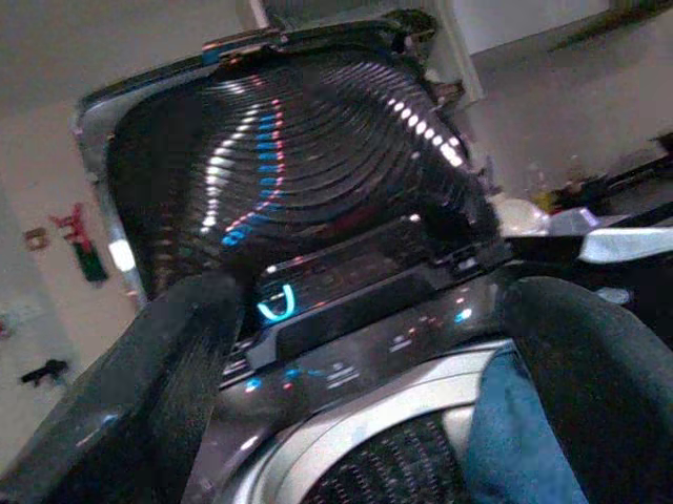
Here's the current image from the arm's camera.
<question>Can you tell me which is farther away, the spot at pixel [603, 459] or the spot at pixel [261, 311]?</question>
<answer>the spot at pixel [261, 311]</answer>
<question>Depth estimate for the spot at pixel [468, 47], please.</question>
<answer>115.6 cm</answer>
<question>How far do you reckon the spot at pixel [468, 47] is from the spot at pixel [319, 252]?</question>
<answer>95.2 cm</answer>
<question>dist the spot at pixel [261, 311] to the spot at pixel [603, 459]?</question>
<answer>41.4 cm</answer>
